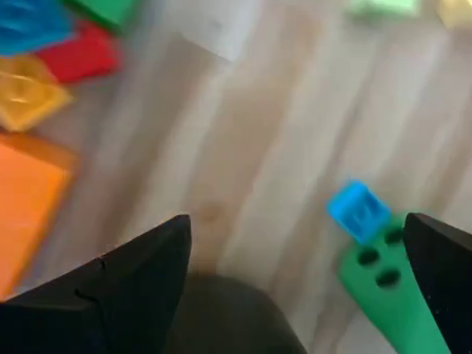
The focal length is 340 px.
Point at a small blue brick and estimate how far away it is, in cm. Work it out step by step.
Position in the image: (356, 209)
Edges: (339, 191), (378, 231)
Size in pixels = √((378 − 339)² + (231 − 191)²) = 56 px
Actual size ≈ 4.1 cm
Distance = focal length × actual size / size in pixels = 340 × 4.1 / 56 = 24.9 cm
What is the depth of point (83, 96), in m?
0.199
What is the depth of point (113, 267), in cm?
7.0
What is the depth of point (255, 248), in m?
0.255
